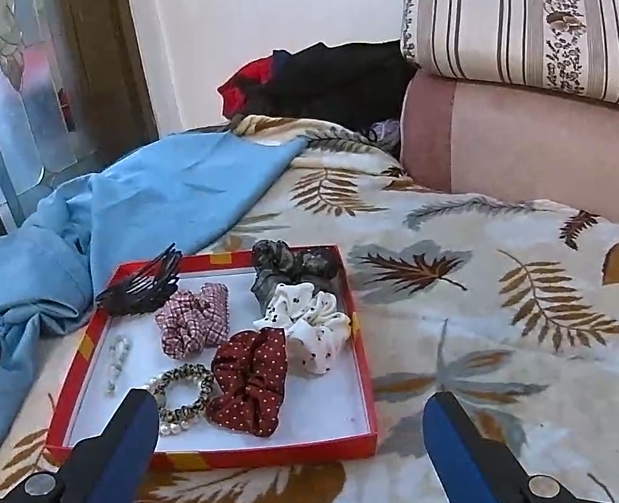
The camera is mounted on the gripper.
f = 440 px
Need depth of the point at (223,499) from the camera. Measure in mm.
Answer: Estimated at 269 millimetres.
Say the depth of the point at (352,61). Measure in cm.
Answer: Roughly 85.4 centimetres.
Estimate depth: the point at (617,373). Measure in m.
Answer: 0.326 metres.
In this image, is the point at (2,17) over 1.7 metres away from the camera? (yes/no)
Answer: no
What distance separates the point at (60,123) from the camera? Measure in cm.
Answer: 103.1 centimetres.
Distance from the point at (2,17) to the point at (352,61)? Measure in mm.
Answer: My estimate is 876 millimetres.
